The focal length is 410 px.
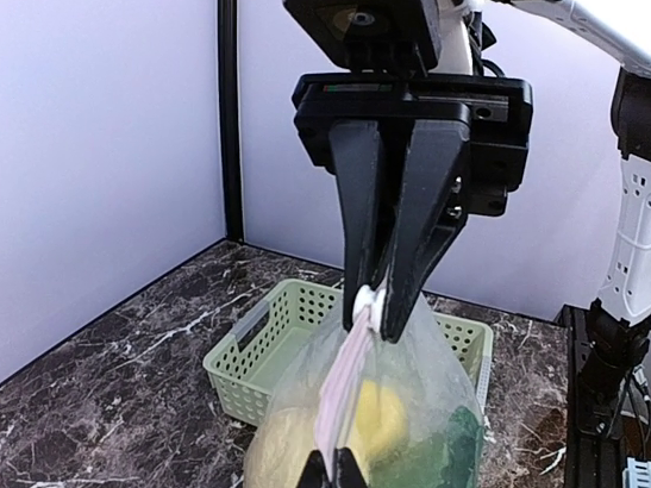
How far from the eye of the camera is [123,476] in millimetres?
353

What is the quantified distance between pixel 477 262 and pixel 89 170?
0.691 meters

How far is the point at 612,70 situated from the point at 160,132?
2.572ft

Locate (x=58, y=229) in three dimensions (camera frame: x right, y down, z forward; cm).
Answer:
(-40.7, -2.4, 53.3)

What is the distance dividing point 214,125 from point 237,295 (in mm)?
369

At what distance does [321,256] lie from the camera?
87.9 centimetres

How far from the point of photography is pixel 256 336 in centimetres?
51.0

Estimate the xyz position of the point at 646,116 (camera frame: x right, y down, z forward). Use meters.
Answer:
(0.297, -0.119, 0.284)

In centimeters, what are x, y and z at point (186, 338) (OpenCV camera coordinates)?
(-20.8, 14.1, 57.6)

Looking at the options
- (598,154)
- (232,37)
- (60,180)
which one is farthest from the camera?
(232,37)

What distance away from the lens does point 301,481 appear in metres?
0.074

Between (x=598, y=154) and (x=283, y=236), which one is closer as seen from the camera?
(x=598, y=154)

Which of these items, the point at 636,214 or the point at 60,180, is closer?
the point at 636,214

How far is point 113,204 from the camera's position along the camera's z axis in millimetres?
625

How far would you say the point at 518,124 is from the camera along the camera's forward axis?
14.7cm

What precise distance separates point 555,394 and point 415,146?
0.499m

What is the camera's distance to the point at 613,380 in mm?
421

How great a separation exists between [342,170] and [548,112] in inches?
23.08

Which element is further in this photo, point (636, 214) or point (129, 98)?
point (129, 98)

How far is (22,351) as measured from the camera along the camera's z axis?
49.2cm

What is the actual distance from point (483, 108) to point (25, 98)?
57.5cm

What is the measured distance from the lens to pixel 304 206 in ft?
2.790

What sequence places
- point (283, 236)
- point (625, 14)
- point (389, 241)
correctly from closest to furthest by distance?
point (389, 241)
point (625, 14)
point (283, 236)
